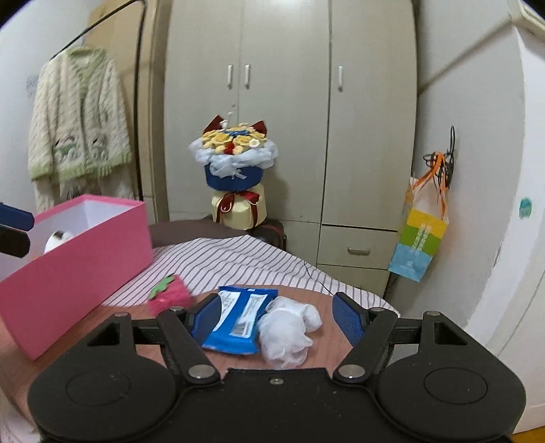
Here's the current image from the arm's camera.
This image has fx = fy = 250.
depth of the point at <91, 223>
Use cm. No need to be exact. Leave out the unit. 44
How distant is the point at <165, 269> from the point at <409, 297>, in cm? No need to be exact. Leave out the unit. 80
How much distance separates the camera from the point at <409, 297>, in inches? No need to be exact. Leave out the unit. 32
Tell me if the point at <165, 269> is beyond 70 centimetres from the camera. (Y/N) N
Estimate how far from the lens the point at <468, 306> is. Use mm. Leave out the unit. 402
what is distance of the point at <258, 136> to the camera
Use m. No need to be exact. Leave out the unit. 0.76
